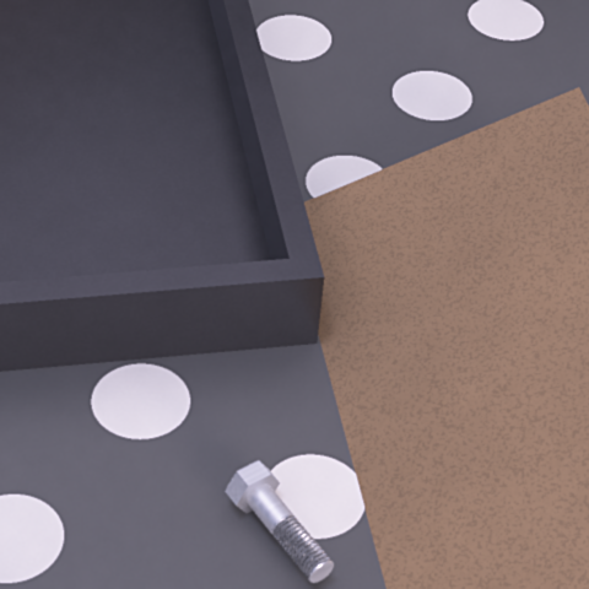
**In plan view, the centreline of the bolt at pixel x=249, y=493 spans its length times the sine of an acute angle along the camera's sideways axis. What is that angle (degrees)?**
39°

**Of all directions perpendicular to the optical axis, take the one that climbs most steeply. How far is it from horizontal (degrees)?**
45°

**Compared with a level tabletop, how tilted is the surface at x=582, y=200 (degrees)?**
25°

